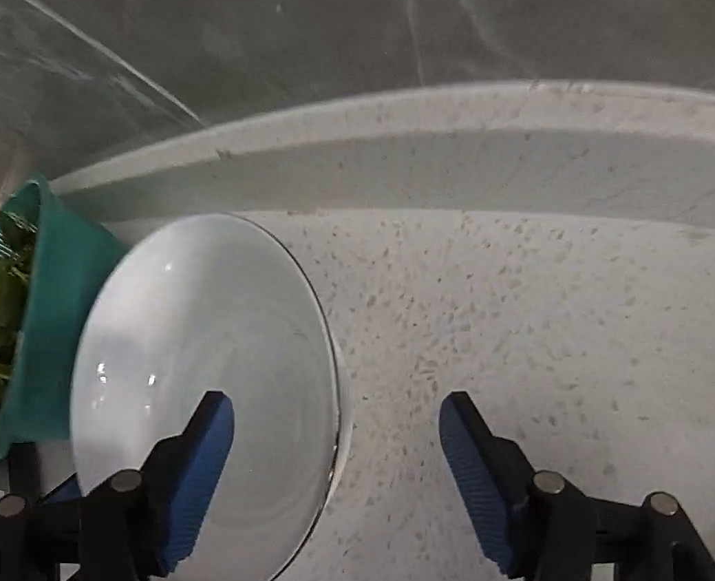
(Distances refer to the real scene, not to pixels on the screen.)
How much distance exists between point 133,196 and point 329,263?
140 millimetres

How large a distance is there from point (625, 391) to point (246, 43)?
17.1 cm

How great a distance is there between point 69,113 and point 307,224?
137 mm

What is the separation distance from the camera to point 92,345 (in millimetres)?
176

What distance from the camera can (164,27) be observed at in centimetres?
10.3

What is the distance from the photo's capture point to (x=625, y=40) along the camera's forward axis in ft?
0.25

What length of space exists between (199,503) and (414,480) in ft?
0.30

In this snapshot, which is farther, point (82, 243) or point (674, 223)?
point (82, 243)

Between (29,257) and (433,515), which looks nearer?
(433,515)

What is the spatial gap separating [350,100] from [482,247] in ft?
0.25

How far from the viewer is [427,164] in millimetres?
145

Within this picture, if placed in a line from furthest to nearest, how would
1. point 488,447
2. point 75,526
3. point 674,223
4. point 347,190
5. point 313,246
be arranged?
1. point 313,246
2. point 347,190
3. point 674,223
4. point 488,447
5. point 75,526

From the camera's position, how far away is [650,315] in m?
0.13

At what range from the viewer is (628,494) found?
4.45 inches

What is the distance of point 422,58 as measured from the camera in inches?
4.21

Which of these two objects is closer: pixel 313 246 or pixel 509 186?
pixel 509 186

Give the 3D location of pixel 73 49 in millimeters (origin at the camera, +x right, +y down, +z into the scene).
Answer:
(-104, -90, 111)

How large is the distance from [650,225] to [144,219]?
299 millimetres

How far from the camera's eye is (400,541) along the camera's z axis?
14.5cm

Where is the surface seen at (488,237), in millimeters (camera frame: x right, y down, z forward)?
(53, -21, 164)

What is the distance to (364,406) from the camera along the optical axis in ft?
0.55

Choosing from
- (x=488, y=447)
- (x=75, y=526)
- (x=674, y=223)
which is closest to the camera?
(x=75, y=526)

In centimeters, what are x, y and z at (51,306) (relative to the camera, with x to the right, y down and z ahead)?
(-16.0, 0.9, 17.9)
